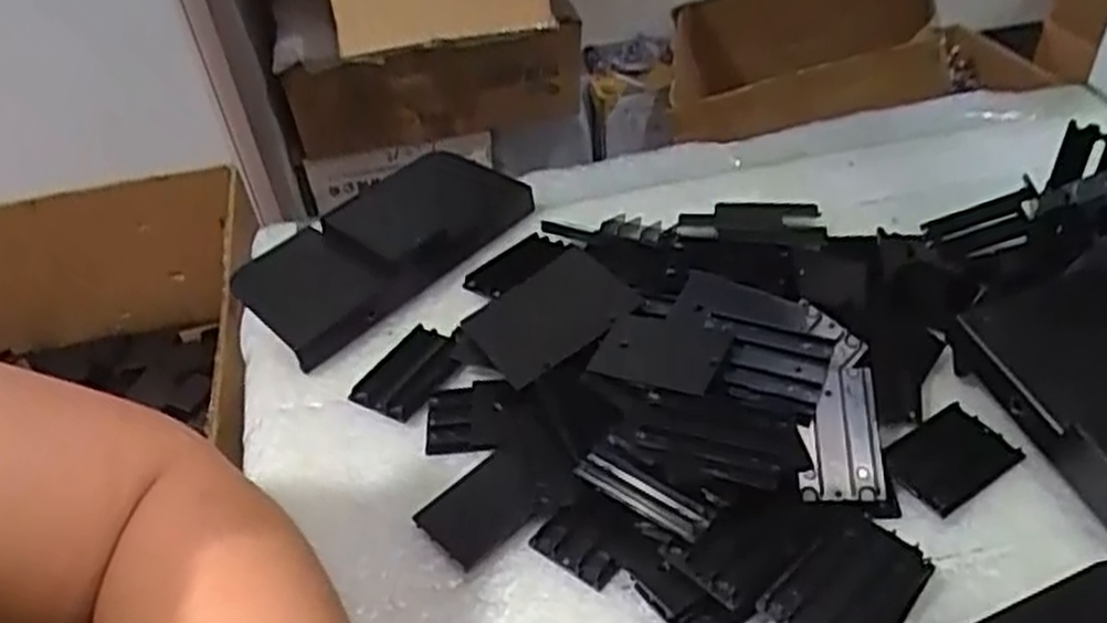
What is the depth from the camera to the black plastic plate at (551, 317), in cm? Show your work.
Edge pixels: (487, 359), (612, 274)
Real span parallel to the image plane ≈ 7.2 cm
Span in pixels = √((612 − 487)² + (359 − 274)²) = 151 px
Focal length ≈ 880 px
Depth = focal length × real span ÷ span in pixels = 880 × 7.2 ÷ 151 = 42.0 cm
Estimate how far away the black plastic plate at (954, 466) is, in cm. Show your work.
Edge pixels: (905, 489), (988, 426)
Real span parallel to the image plane ≈ 4.3 cm
Span in pixels = √((988 − 905)² + (489 − 426)²) = 104 px
Depth = focal length × real span ÷ span in pixels = 880 × 4.3 ÷ 104 = 36.4 cm
